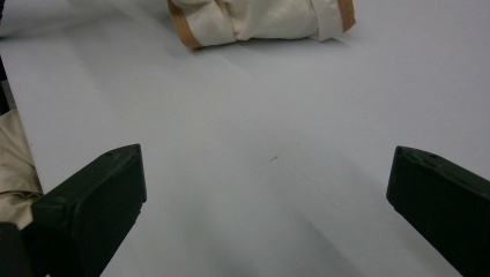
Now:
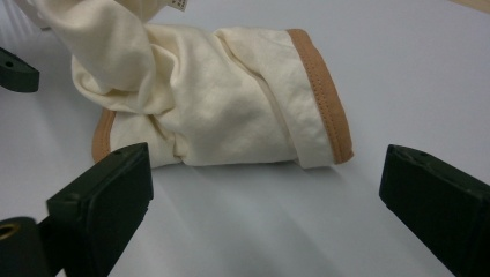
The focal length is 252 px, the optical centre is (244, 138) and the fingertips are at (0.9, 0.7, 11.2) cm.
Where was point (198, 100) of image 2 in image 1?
out of view
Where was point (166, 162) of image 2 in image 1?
[227, 40]
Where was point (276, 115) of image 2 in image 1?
out of view
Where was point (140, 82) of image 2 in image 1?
out of view
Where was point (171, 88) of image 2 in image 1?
out of view
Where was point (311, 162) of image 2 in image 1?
[326, 32]
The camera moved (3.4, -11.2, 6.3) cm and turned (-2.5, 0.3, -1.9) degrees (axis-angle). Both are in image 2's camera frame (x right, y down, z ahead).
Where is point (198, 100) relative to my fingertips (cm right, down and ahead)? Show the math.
In image 1: out of view, so can't triangulate
Estimated depth ≈ 12.6 cm
Right of the camera = (x - centre x) · depth / focal length = (198 - 244) · 12.6 / 252 = -2.3 cm
Down from the camera = (y - centre y) · depth / focal length = (100 - 138) · 12.6 / 252 = -1.9 cm
Offset = (right, down, depth) - fingertips = (-2.3, -1.9, 12.6) - (0.9, 0.7, 11.2) = (-3.2, -2.6, 1.4) cm
Between the fingers? no
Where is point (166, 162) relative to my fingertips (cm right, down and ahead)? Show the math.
In image 1: (227, 40)
Lens distortion: small
Without the rotation = (227, 40) rotated by (2.5, -0.3, 1.9) degrees = (229, 27)
Shift in y = 27 - 162 = -135 px
Pixels from centre = 27 - 138 = -111 px
Depth = (focal length · move down - pixels from centre · move ahead) / shift = (252 · (-11.2) - (-111) · 6.3) / (-135) = (-2822.4 - (-699.3)) / (-135) = -2123.1 / (-135) = 15.7 cm
Right of the camera = (x - centre x) · depth / focal length = (166 - 244) · 15.7 / 252 = -4.9 cm
Down from the camera = (y - centre y) · depth / focal length = (162 - 138) · 15.7 / 252 = 1.5 cm
Offset = (right, down, depth) - fingertips = (-4.9, 1.5, 15.7) - (0.9, 0.7, 11.2) = (-5.8, 0.8, 4.5) cm
Between the fingers? no
